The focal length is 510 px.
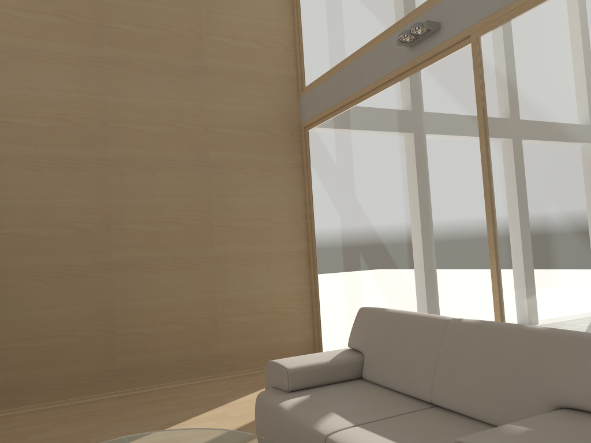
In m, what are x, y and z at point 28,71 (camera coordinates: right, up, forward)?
(-2.45, 1.38, 4.69)

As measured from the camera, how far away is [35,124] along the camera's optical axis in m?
4.68

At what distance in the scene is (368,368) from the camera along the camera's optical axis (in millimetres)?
3075

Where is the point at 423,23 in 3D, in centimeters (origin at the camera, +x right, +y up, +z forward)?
(94, 145, 374)

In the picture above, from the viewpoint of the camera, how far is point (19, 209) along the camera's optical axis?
4.57m

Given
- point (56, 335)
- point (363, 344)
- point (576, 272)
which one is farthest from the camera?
point (56, 335)

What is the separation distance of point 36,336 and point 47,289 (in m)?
0.42

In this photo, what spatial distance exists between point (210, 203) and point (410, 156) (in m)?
2.19

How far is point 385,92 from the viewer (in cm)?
445

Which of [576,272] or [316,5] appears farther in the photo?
[316,5]

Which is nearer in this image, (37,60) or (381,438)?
(381,438)

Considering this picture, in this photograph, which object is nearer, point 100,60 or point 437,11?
point 437,11

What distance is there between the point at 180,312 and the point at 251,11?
11.1ft

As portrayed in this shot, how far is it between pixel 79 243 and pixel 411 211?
302 centimetres

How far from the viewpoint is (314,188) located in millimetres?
5672

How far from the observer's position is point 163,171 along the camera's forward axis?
5147 millimetres

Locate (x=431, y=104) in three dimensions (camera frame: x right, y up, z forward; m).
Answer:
(1.04, 0.90, 3.91)

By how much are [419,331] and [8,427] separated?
132 inches

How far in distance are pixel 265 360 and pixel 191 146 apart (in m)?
2.39

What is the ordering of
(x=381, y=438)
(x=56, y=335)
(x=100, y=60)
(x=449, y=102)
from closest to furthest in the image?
(x=381, y=438)
(x=449, y=102)
(x=56, y=335)
(x=100, y=60)

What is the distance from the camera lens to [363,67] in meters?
4.69

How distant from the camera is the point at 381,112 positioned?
451cm

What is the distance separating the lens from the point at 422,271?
407cm
